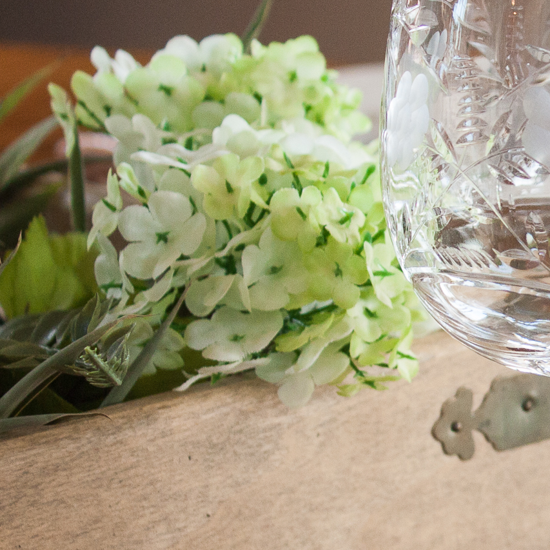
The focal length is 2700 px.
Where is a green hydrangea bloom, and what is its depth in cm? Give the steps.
Location: (247, 212)
Edge pixels: (125, 52), (374, 385)
Apparent size = √((374 − 125)² + (385 − 52)²) = 416 px
Physical size ≈ 8.4 cm
Distance = focal length × physical size ÷ apparent size = 2700 × 8.4 ÷ 416 = 54.5 cm
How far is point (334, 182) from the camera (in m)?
0.55
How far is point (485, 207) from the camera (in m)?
0.50
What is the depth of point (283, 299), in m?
0.54
